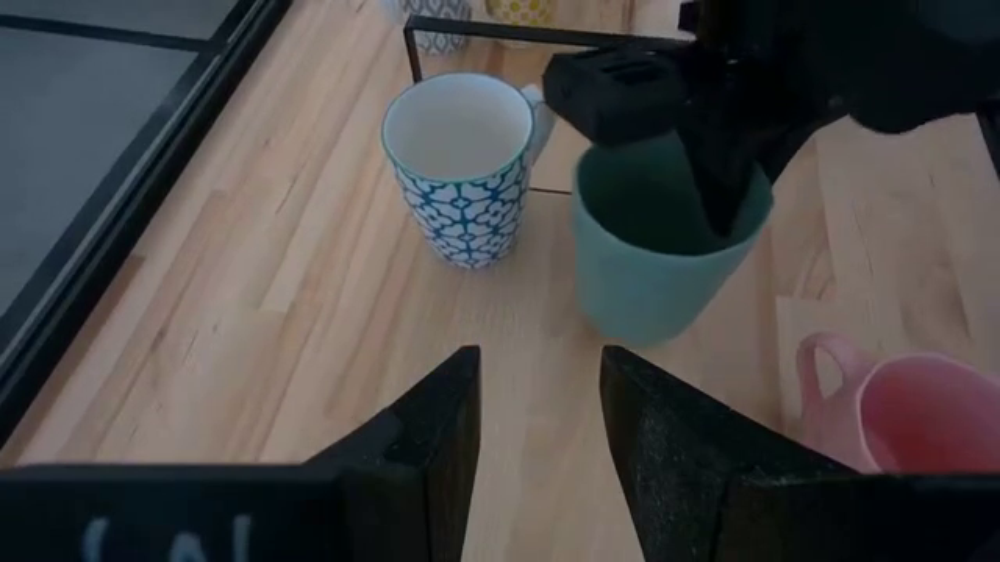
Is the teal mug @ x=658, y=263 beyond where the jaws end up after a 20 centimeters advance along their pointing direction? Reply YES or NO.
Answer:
NO
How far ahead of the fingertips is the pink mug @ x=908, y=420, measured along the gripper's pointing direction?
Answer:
15.9 centimeters or so.
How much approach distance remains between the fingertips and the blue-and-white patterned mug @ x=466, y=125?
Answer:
About 20.9 centimeters.
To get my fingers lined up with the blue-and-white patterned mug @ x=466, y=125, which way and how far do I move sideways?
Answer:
About 3.2 centimeters left, I think.
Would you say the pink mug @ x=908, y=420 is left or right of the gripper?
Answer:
Right, as far as I can tell.
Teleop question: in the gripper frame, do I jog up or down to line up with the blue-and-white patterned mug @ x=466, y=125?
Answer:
It's up.
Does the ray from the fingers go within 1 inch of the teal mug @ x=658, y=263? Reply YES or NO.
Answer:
NO
